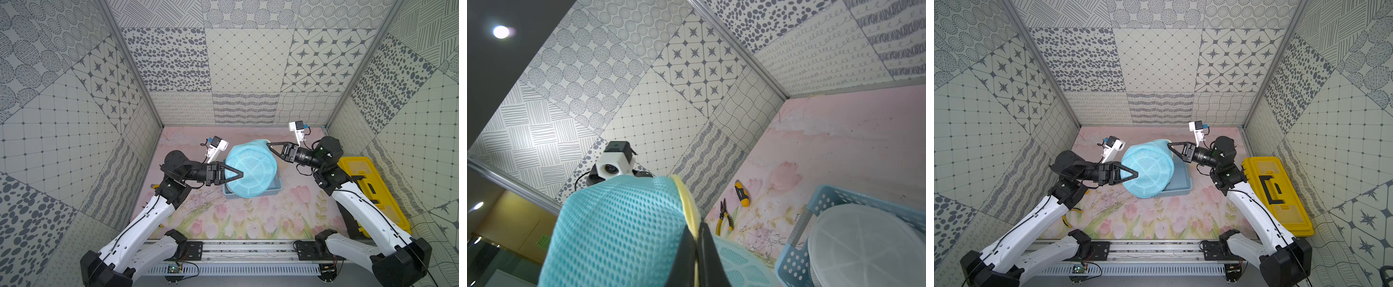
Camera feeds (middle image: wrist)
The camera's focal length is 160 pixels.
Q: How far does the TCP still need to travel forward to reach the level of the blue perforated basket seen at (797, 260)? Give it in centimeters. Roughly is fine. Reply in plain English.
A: Counting only the direction the gripper points, the blue perforated basket seen at (797, 260) is ahead of the jaw tips by 14 centimeters.
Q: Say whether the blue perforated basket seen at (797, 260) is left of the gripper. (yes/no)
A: No.
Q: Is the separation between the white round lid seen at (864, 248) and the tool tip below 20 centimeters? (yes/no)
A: No.
